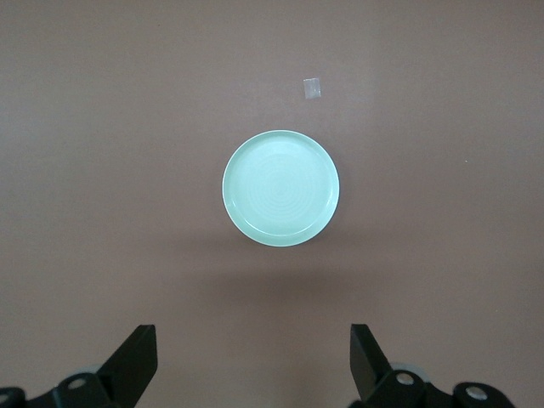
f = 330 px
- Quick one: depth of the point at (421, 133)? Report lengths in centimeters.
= 51.8
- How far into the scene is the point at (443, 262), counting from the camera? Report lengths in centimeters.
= 54.5
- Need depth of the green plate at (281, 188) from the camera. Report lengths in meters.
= 0.536
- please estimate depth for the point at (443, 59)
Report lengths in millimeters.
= 501
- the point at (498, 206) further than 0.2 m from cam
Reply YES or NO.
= YES
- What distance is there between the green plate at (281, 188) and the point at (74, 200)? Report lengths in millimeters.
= 352
